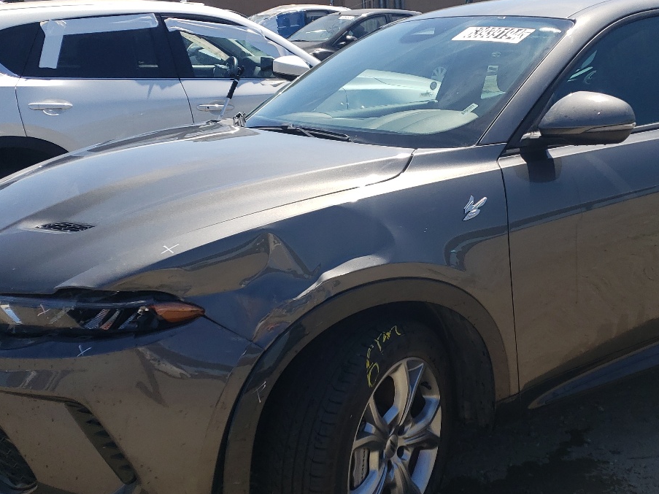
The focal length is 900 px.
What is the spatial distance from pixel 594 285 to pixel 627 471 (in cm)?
75

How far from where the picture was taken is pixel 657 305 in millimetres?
3215

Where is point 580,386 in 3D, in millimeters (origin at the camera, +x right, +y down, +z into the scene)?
(882, 491, 3080)

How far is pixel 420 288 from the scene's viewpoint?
2606 mm

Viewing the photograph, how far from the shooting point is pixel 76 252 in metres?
2.45

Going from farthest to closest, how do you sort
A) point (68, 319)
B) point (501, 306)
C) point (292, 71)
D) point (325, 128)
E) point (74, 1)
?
point (74, 1) → point (292, 71) → point (325, 128) → point (501, 306) → point (68, 319)

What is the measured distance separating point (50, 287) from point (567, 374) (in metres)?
1.72

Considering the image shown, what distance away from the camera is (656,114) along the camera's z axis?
10.8 feet

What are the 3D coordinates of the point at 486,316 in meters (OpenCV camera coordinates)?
(0.49, 0.22, 2.76)

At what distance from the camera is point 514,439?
11.6 feet

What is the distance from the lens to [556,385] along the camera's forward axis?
3041 mm

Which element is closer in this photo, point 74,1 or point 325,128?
point 325,128

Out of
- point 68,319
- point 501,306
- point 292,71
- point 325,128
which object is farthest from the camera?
point 292,71

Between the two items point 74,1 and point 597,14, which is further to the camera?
point 74,1

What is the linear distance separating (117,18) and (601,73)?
3.85m

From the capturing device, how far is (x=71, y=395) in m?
2.27

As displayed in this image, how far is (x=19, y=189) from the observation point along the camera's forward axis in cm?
306

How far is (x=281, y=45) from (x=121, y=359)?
15.7ft

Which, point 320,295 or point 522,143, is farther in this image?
point 522,143

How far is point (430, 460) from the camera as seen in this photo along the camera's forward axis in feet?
9.33

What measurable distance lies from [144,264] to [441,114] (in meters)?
1.26

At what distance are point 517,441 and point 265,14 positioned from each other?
565 inches

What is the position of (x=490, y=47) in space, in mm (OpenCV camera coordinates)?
(599, -743, 3295)
